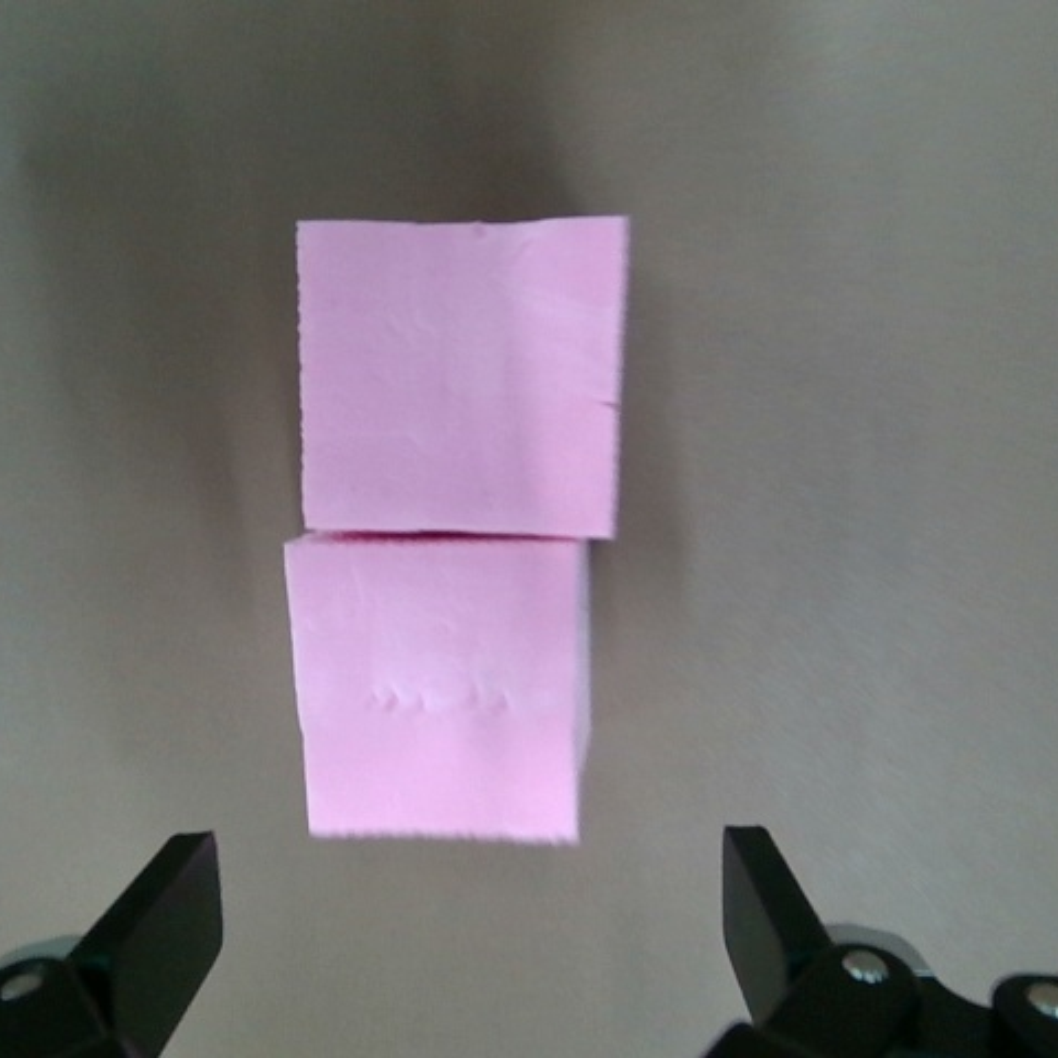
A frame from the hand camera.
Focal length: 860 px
The pink block at column 461, row 342 is roughly 5.8 cm across.
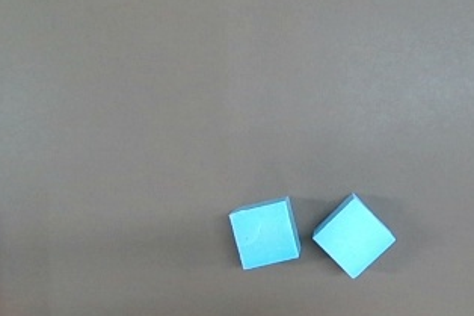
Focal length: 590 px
The light blue block at column 352, row 235 is roughly 6.7 cm across.
